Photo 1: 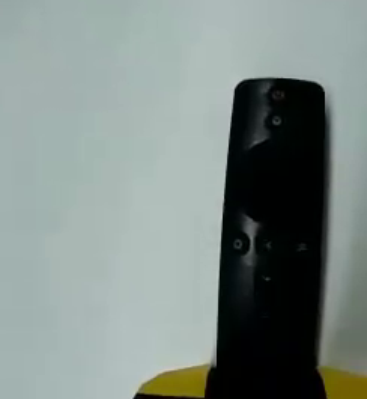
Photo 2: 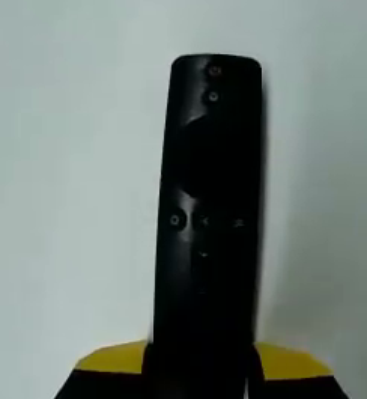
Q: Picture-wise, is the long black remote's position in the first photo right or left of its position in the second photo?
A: right
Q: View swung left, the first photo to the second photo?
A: no
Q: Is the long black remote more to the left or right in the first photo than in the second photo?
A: right
